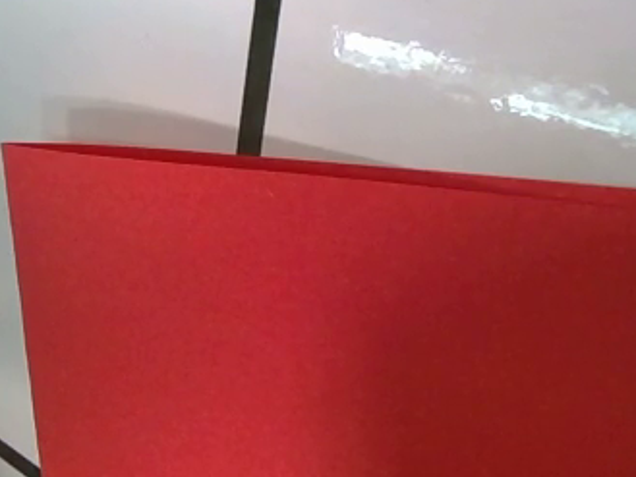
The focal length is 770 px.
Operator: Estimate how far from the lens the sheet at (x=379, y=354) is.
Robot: 8.3 centimetres
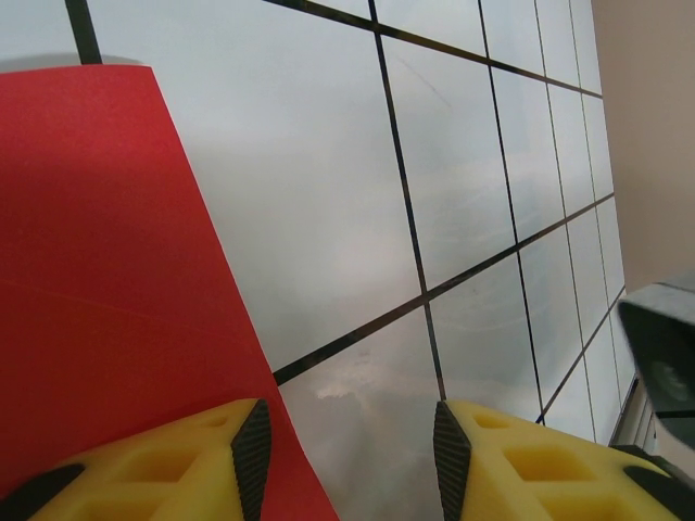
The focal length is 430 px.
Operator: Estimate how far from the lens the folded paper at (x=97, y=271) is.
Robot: 7.8 centimetres
